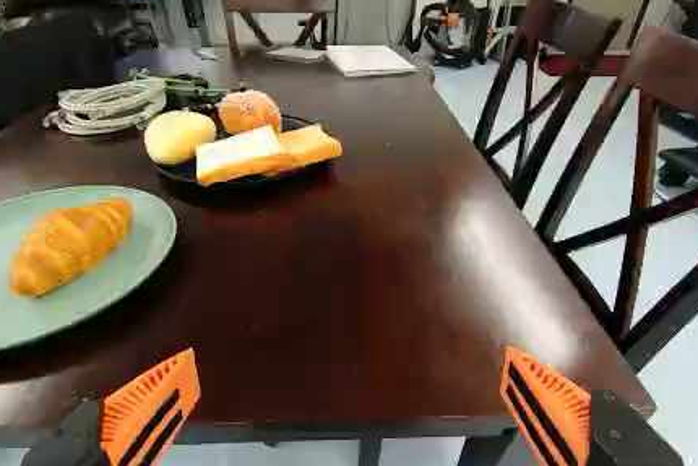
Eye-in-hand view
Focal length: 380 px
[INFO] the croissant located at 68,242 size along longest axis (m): 0.119
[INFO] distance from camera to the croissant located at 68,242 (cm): 33.9
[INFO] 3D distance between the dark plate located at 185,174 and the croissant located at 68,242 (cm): 19.9
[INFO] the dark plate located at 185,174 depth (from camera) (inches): 19.8
